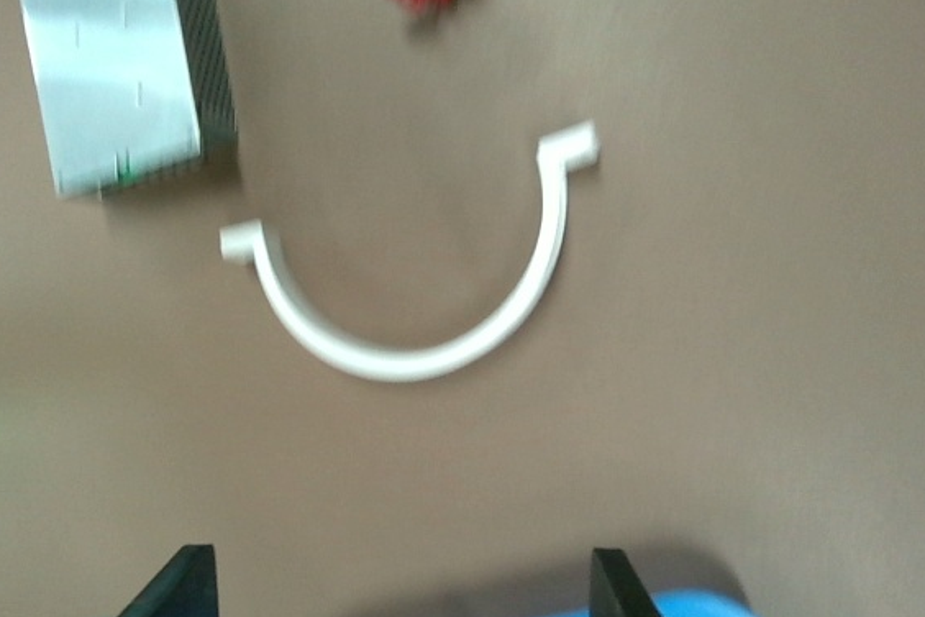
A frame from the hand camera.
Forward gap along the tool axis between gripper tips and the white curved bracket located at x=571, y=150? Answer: roughly 137 mm
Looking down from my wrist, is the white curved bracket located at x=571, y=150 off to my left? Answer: nope
